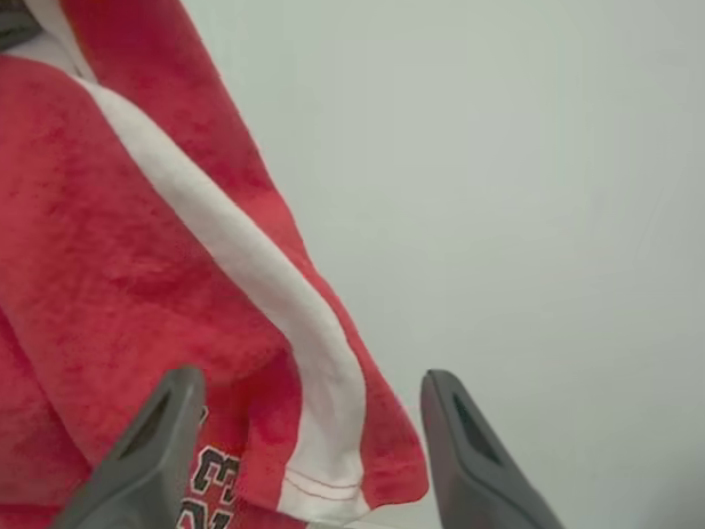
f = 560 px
From the camera, how far is pixel x=369, y=248, in cm?
Answer:
Somewhere near 60.4 cm.
What's the camera depth reading for pixel x=481, y=223, in cm?
Answer:
Roughly 56.3 cm from the viewpoint.
Checking: how far is pixel x=147, y=267 from my camera right now, in cm?
Answer:
That's 15.4 cm.
Which one is more in the foreground, pixel x=117, y=163 or pixel x=571, y=152?
Answer:
Pixel x=117, y=163 sits closer.
